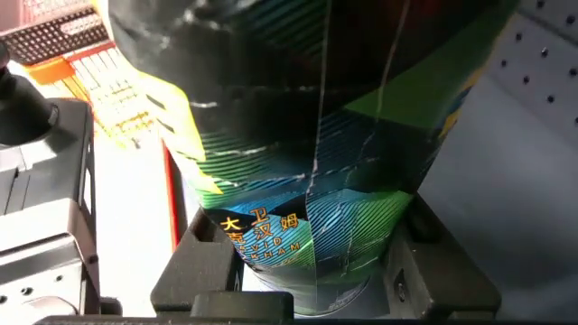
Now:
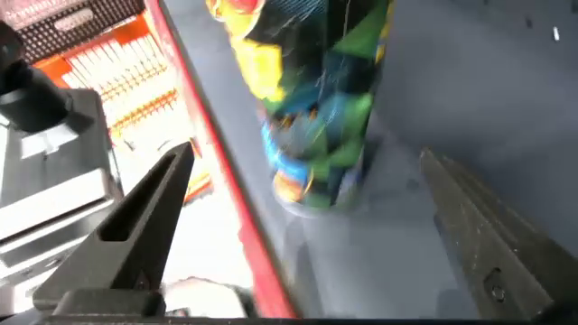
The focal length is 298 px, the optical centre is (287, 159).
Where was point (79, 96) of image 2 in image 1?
[68, 108]
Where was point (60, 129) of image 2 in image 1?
[38, 145]
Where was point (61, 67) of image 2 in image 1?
[64, 69]
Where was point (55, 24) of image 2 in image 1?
[61, 27]
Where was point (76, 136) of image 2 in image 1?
[54, 156]
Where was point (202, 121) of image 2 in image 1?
[168, 185]
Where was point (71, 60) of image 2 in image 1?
[75, 63]
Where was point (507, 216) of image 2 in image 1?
on the gripper
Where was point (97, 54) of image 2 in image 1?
[103, 60]
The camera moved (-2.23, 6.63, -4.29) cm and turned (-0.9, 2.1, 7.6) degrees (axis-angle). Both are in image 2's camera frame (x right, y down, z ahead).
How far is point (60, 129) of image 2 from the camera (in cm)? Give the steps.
Match in image 1: (38, 145)
Lens distortion: small
Corrected for the turn = (38, 145) rotated by (0.9, -2.1, -7.6) degrees = (19, 175)
Parallax in y = 175 − 129 = 46 px
Pixels from centre = 175 − 159 = 16 px
Depth = (focal length × move down − pixels from centre × move ahead) ÷ parallax = (298 × 6.63 − 16 × (-4.29)) ÷ 46 = (1975.74 − (-68.64)) ÷ 46 = 2044.38 ÷ 46 = 44.4 cm
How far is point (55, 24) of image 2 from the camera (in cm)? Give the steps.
Match in image 1: (61, 27)
Lens distortion: small
Corrected for the turn = (61, 27) rotated by (0.9, -2.1, -7.6) degrees = (25, 50)
Parallax in x = 25 − 55 = -30 px
Pixels from centre = 25 − 287 = -262 px
Depth = (focal length × move right − pixels from centre × move ahead) ÷ parallax = (298 × (-2.23) − (-262) × (-4.29)) ÷ (-30) = (-664.54 − 1123.98) ÷ (-30) = -1788.52 ÷ (-30) = 59.6 cm
